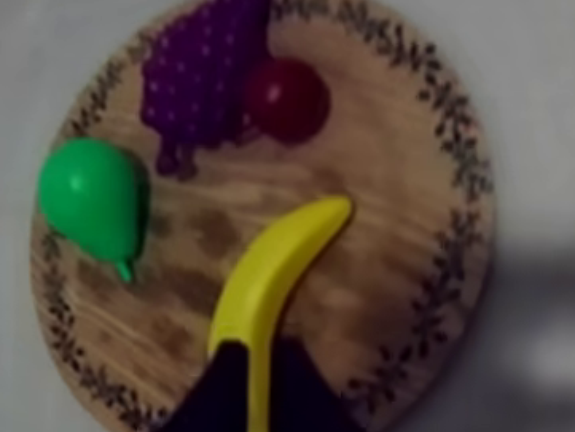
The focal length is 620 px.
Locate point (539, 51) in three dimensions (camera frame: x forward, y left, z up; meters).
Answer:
(0.320, -0.141, 0.094)

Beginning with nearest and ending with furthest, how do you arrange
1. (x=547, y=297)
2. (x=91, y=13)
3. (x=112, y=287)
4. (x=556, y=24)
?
(x=547, y=297) → (x=556, y=24) → (x=112, y=287) → (x=91, y=13)

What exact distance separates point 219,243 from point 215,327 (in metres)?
0.057

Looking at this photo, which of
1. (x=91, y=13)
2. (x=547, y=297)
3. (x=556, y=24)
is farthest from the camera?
(x=91, y=13)

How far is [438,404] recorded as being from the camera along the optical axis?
299 millimetres

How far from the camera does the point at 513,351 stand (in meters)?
0.291

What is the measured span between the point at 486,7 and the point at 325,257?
17.5 cm

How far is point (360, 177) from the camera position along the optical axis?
337 millimetres

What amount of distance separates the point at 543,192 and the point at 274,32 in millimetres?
187

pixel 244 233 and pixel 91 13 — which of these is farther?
pixel 91 13

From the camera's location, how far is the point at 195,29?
13.59 inches

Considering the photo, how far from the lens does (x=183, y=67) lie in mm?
342

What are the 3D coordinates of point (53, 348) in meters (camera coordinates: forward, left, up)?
(0.384, 0.156, -0.087)

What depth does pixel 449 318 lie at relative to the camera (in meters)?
0.295

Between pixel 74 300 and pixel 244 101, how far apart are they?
0.174m

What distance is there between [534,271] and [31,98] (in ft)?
1.285

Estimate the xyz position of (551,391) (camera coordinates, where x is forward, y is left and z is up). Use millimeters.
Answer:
(280, -132, -86)

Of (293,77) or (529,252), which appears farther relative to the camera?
(293,77)

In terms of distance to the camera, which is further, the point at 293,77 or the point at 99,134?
the point at 99,134

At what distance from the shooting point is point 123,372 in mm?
362

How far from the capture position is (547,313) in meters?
0.290

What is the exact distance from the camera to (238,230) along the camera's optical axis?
36.1cm

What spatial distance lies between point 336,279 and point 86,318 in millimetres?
168
